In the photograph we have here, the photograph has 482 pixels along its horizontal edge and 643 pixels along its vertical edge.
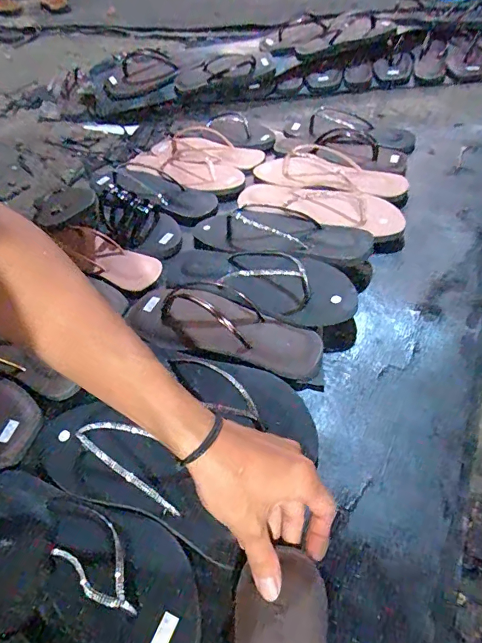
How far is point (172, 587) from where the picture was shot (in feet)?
1.130

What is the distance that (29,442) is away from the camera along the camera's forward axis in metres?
0.448

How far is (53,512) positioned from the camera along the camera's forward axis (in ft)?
1.303

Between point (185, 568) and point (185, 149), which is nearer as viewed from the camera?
point (185, 568)

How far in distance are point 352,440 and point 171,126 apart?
2.611ft

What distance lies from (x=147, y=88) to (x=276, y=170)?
47.8cm

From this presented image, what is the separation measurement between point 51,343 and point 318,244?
37.6 cm

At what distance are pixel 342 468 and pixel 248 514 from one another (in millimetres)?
142

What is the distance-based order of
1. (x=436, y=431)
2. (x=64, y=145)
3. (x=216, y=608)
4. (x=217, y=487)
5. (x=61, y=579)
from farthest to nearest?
1. (x=64, y=145)
2. (x=436, y=431)
3. (x=61, y=579)
4. (x=216, y=608)
5. (x=217, y=487)

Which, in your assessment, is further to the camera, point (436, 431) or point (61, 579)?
point (436, 431)

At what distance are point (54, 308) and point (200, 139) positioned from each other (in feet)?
2.132

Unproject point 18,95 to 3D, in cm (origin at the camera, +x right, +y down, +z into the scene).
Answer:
(-57.2, -58.4, 108.7)

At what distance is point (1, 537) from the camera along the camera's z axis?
0.380 m

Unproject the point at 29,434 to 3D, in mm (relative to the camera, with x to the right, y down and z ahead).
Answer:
(-227, 120, 452)

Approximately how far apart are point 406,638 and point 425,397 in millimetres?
215

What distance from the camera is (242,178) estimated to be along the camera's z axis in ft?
2.351

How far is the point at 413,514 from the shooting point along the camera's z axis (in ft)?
1.195

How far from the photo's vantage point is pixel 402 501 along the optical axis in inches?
14.66

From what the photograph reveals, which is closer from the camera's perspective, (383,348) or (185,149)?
(383,348)

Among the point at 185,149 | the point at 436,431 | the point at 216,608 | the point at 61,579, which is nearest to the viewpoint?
the point at 216,608

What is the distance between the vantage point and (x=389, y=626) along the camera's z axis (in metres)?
0.313

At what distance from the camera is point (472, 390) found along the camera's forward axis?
0.444 meters

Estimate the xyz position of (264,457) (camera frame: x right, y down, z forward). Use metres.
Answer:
(0.016, 0.095, 0.297)
